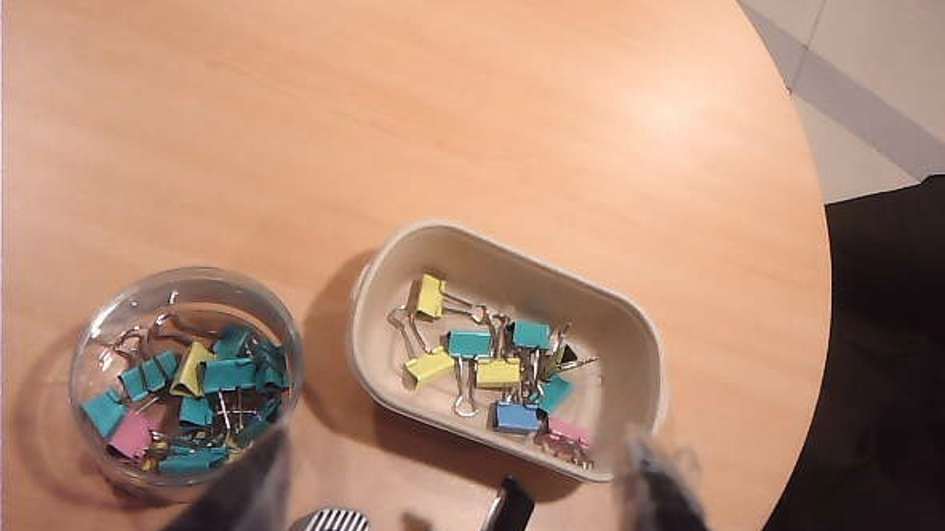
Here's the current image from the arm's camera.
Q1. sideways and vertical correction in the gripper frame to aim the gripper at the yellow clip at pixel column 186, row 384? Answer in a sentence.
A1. Go 0.159 m left and 0.188 m down.

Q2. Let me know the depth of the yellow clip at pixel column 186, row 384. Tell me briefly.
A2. Looks like 0.358 m.

